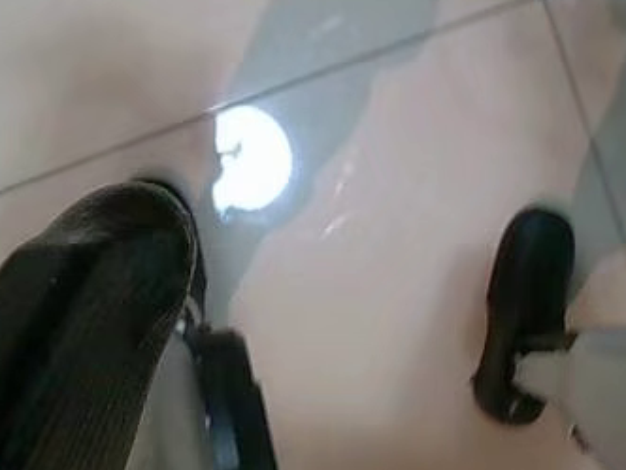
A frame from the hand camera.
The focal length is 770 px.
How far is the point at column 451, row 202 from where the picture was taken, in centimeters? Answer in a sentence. Relative to the camera, the point at column 451, row 202 sits at a depth of 66.6 centimeters.
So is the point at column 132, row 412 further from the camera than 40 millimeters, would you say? Yep
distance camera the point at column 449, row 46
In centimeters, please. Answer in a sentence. The camera sees the point at column 449, row 46 at a depth of 64.2 centimeters.
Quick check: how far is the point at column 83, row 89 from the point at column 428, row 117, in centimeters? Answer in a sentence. The real-world distance between the point at column 83, row 89 and the point at column 428, row 117 is approximately 28.5 centimeters.
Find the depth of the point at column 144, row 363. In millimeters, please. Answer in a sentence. In this image, the depth of the point at column 144, row 363 is roughly 95 millimeters.
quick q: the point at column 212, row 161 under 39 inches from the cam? Yep
